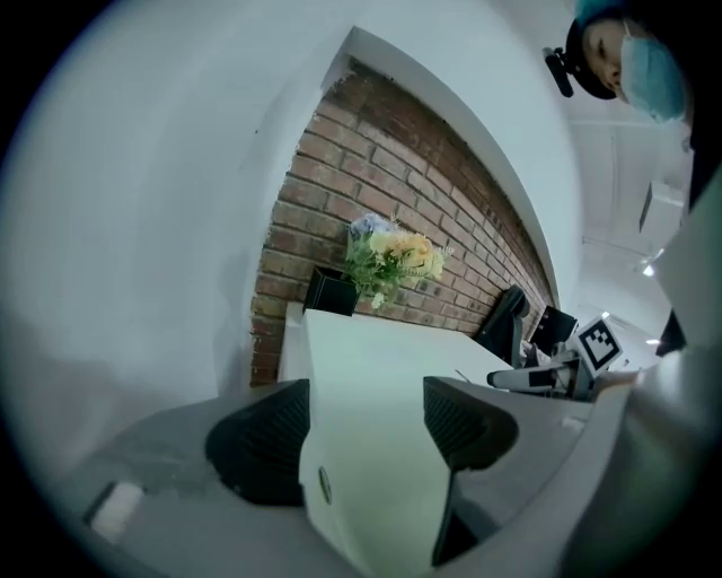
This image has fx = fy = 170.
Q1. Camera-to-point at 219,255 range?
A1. approximately 0.184 m

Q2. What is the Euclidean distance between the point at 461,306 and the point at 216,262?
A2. approximately 0.837 m

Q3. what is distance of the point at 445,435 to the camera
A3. approximately 0.065 m

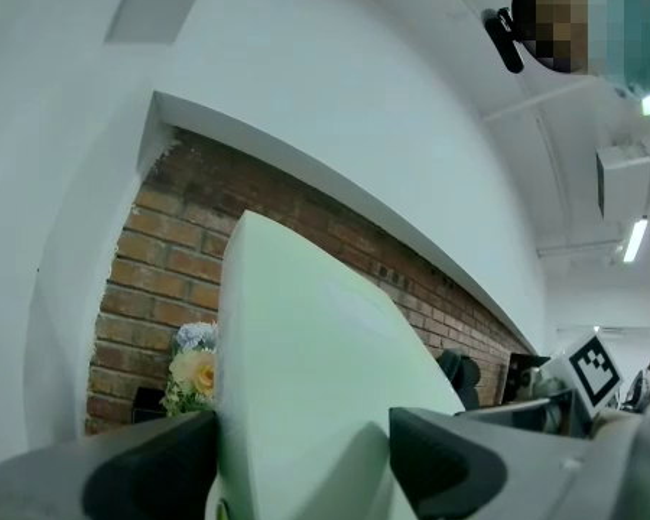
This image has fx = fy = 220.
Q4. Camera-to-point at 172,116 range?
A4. approximately 0.369 m

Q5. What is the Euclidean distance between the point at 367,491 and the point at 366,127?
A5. approximately 0.680 m

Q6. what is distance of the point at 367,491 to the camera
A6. approximately 0.059 m

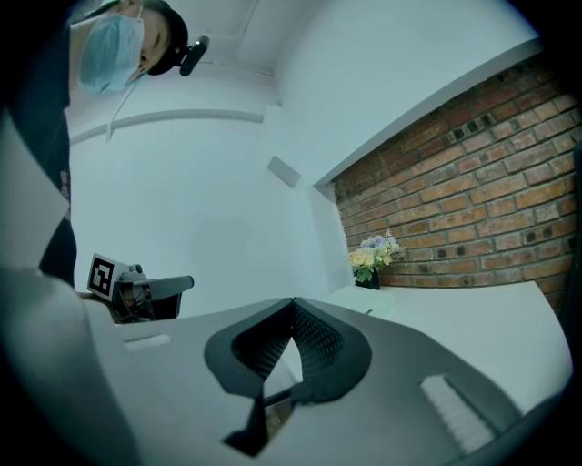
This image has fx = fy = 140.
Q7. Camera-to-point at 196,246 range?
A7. approximately 0.620 m

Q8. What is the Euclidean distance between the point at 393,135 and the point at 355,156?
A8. approximately 0.194 m

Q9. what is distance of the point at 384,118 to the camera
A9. approximately 0.370 m

